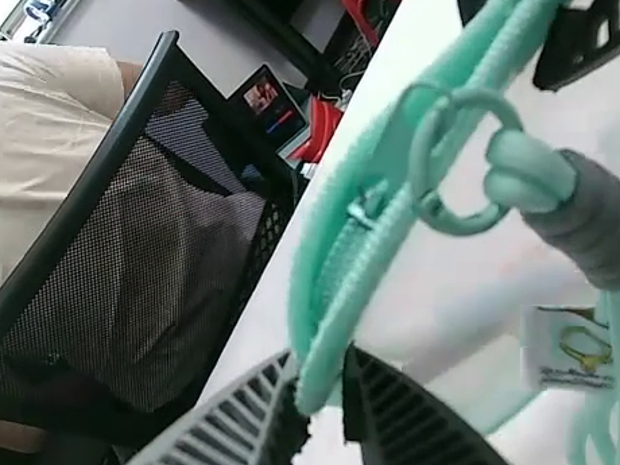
The depth of the point at (46,8) is 2204mm.
From the camera's viewpoint, the farther of the point at (154,185) and the point at (6,12) is the point at (6,12).
A string stretched from the point at (299,431) to the point at (46,181) would measure 790mm.
Comparing how far the point at (343,317) and the point at (46,181) are from the camera, the farther is the point at (46,181).
The estimated depth of the point at (299,431) from the camera is 117mm.
Along the camera's viewing axis, the point at (16,328) is 751mm out.
